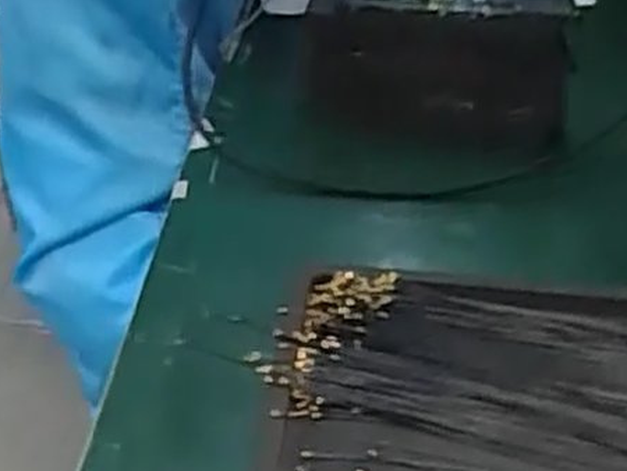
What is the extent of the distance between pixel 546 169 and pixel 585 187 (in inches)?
1.15

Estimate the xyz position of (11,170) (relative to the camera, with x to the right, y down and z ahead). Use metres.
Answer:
(-0.268, -0.056, 0.931)

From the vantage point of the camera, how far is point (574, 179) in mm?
605

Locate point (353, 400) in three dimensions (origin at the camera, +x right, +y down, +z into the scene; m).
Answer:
(0.016, 0.068, 0.419)

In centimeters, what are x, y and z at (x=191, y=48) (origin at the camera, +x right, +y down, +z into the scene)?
(-9.6, -14.8, 83.5)

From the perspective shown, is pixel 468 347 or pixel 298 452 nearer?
pixel 298 452

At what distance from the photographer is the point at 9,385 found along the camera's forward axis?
1.649 metres

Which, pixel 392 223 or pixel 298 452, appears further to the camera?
pixel 392 223

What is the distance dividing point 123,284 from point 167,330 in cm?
43.4

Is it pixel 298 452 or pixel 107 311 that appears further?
pixel 107 311

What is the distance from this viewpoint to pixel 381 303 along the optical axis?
474 millimetres

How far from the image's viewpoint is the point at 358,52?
2.237 ft

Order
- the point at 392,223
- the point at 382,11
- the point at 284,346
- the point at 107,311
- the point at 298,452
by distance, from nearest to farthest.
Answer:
the point at 298,452 → the point at 284,346 → the point at 392,223 → the point at 382,11 → the point at 107,311

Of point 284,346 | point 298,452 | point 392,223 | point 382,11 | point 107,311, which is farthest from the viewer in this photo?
point 107,311

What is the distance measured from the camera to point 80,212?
90.3 cm

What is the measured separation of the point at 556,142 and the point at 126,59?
0.397m

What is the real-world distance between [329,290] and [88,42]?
483mm

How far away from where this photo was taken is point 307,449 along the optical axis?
395 millimetres

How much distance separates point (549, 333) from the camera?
457 millimetres

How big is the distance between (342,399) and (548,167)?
274 mm

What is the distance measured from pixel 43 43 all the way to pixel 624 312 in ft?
1.915

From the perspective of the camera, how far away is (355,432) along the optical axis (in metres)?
0.405

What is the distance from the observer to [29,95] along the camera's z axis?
2.921 feet
